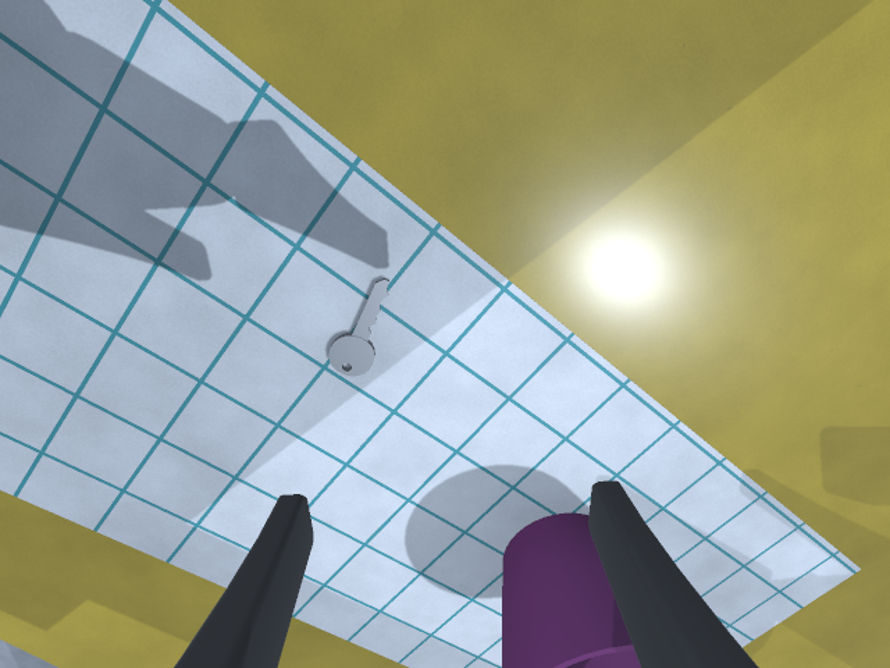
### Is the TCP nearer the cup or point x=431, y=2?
The cup.

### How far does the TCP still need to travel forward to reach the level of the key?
About 9.6 centimeters.

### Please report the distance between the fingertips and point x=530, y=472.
About 13.7 centimeters.

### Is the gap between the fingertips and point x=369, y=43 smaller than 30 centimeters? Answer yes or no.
Yes.

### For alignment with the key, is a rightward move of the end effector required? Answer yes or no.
No.

